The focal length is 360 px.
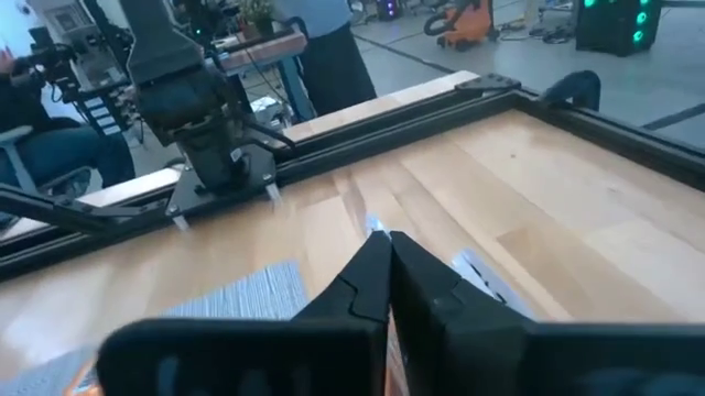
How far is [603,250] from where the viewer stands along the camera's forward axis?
9.22 inches

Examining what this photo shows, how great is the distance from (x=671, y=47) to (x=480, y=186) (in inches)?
109.60

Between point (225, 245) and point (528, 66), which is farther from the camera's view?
point (528, 66)

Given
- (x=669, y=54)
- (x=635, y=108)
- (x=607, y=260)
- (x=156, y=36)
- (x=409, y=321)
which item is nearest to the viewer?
(x=409, y=321)

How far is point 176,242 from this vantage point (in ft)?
1.243

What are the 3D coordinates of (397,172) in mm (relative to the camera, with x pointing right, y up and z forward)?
(50, 29, 385)

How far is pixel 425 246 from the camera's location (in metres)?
0.279

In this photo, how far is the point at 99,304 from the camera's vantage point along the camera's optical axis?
0.322m

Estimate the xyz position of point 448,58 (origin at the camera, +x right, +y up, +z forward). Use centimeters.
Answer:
(84.1, 120.1, 304.3)

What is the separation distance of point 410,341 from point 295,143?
0.406m

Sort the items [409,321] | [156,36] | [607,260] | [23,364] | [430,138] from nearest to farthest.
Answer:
[409,321] < [607,260] < [23,364] < [156,36] < [430,138]

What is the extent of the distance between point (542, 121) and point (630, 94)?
76.54 inches

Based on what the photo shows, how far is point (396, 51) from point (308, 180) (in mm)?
3420

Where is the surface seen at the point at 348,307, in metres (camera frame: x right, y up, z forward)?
(0.000, -0.019, 0.063)

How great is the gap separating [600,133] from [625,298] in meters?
0.185

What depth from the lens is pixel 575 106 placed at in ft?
1.195

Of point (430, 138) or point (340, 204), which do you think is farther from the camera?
point (430, 138)

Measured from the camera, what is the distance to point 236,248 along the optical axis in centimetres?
34.4

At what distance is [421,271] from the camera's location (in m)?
0.078

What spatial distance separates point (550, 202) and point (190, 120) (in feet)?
1.094

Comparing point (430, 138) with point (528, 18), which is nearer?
point (430, 138)

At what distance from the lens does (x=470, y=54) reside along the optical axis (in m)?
3.020

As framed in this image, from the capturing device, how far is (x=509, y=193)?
0.309 m
